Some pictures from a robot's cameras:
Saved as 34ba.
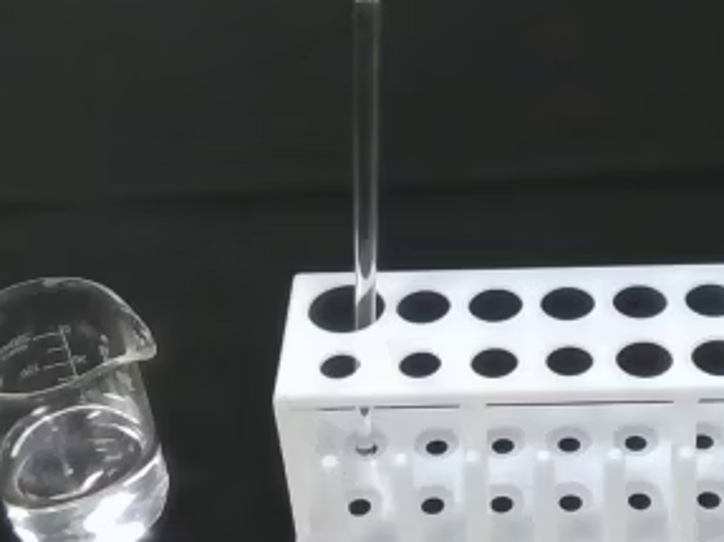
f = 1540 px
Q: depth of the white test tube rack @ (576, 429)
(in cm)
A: 57.9
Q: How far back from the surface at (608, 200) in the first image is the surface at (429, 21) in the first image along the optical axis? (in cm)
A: 14.3
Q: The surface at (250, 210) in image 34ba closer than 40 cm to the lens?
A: Nope.
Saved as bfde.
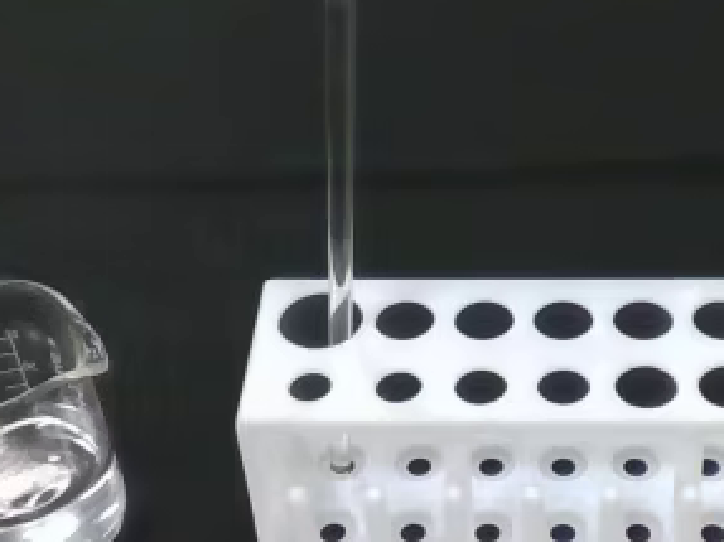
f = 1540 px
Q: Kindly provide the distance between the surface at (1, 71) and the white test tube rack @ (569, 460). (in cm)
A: 43.8
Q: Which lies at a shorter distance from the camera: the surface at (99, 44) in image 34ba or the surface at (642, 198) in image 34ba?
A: surface at (642, 198) in image 34ba
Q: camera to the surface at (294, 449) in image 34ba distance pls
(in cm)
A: 59.5
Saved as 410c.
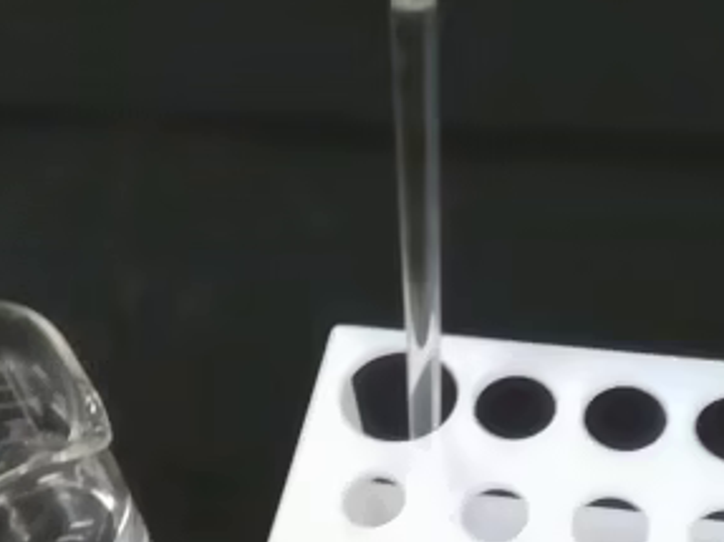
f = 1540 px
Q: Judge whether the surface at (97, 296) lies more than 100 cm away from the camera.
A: Nope.
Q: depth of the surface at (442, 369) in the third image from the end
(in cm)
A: 58.1
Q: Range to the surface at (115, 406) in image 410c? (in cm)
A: 52.3
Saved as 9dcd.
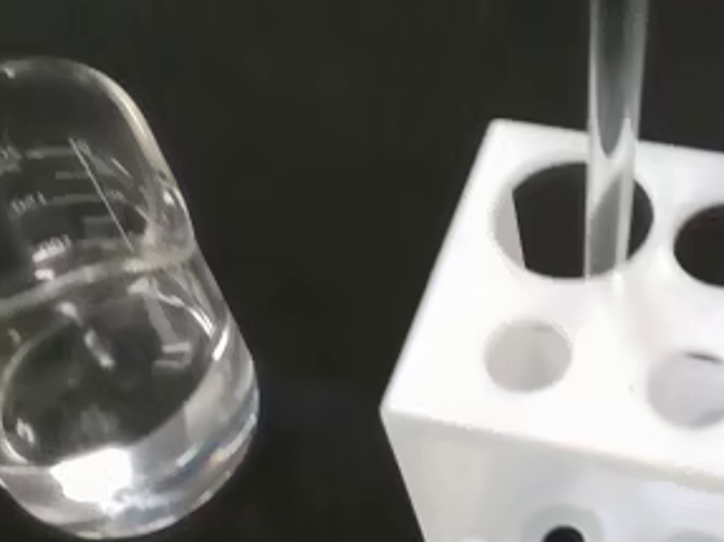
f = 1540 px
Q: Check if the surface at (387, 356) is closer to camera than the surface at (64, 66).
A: Nope.
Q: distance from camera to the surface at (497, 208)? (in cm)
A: 29.8
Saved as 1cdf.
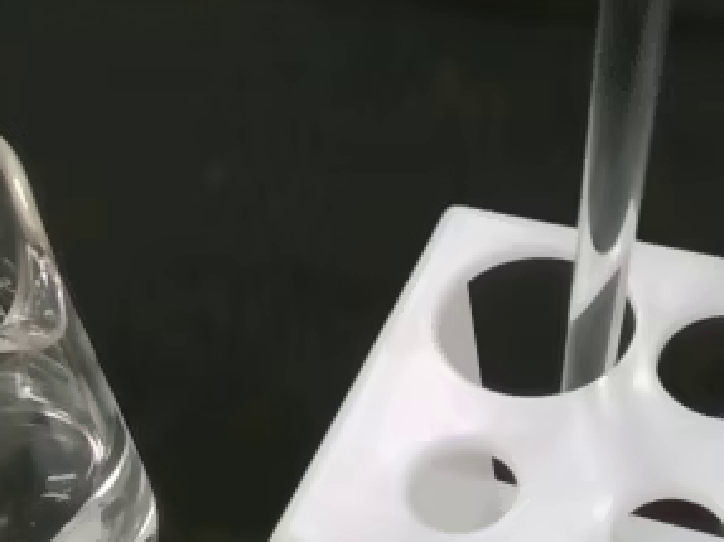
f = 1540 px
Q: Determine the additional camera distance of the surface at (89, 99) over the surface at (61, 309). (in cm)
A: 17.8
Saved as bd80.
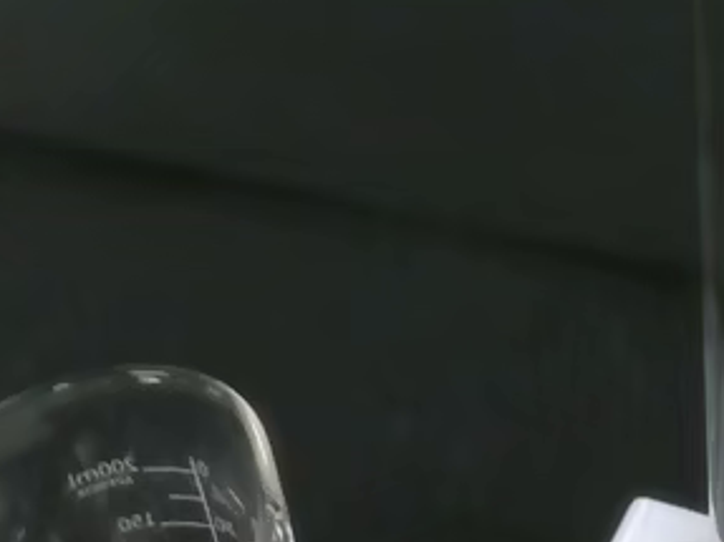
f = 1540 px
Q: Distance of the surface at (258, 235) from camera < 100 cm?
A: Yep.
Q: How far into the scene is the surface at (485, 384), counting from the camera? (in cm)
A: 43.8
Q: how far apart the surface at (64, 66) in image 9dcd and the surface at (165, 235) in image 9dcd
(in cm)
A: 4.9
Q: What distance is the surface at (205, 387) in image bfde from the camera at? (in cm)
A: 66.0
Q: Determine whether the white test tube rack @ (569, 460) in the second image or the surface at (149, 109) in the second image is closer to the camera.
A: white test tube rack @ (569, 460) in the second image
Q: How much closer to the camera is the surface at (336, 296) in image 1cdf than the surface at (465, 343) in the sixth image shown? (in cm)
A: 8.6
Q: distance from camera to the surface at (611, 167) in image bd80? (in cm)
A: 50.9
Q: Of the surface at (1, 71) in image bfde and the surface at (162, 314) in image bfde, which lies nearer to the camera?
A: surface at (162, 314) in image bfde
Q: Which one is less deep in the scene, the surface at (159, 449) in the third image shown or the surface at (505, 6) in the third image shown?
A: surface at (159, 449) in the third image shown
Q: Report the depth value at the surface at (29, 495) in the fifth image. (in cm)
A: 28.6
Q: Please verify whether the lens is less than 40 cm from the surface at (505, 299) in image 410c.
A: Nope.
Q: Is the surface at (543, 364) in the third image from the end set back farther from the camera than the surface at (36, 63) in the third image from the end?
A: Nope.
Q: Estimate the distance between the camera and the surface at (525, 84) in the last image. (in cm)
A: 55.5
